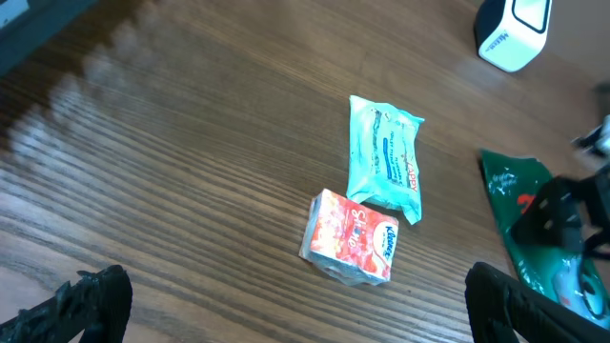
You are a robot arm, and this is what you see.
Query: Along the viewing direction, how far away is point (529, 115)? Spell it out.
Result: Forty-nine centimetres
Query: In this photo, does point (221, 308) lie less than 49 centimetres from the point the shot was taken from? Return a boolean.
Result: True
Query: How far is it from point (592, 223) over to point (224, 238)? Spell it out.
Result: Thirty-one centimetres
Query: How far from the camera would you say point (224, 238) is? Spell it out.
Result: Twenty-three centimetres
Query: How distant is point (221, 308) from point (529, 115)? Spell it out.
Result: Fifty-three centimetres
Query: How far into the scene is point (592, 223), counting from the camera? Spell it out.
Result: Twenty-seven centimetres
Query: Estimate the distance that separates point (294, 328) and point (460, 192). Spell it out.
Result: Twenty-four centimetres
Query: Am I right that point (294, 328) is closer to the camera than point (252, 152), or not? Return a boolean.
Result: True
